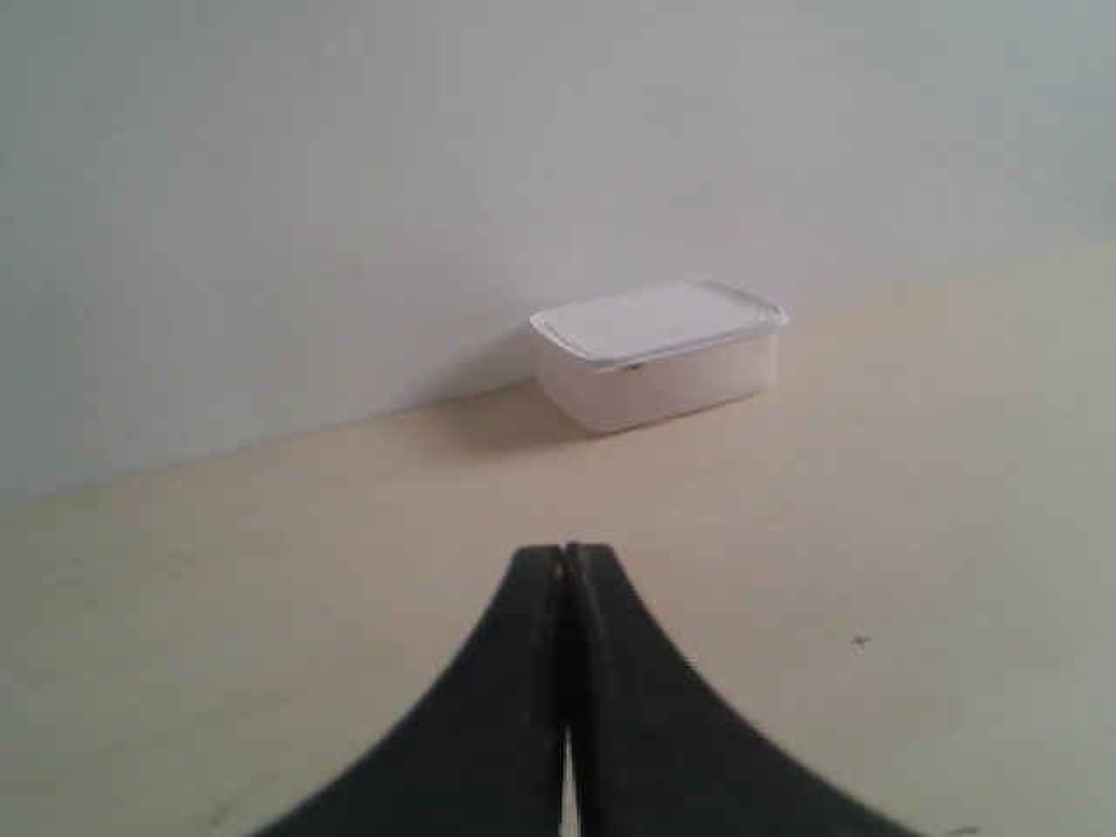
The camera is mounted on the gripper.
Judging from the image, the white container is about 19.6 cm long.
